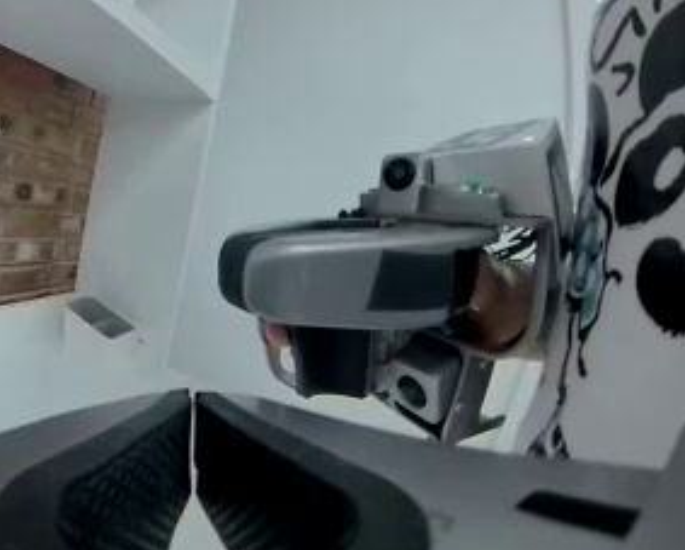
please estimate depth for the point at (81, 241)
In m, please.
About 0.679 meters

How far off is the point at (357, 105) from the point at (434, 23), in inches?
About 11.8 inches

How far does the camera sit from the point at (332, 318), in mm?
About 118 millimeters

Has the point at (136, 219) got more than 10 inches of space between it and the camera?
Yes

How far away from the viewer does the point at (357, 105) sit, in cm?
About 86.4 centimeters

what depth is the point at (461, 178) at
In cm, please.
About 19.1 centimeters

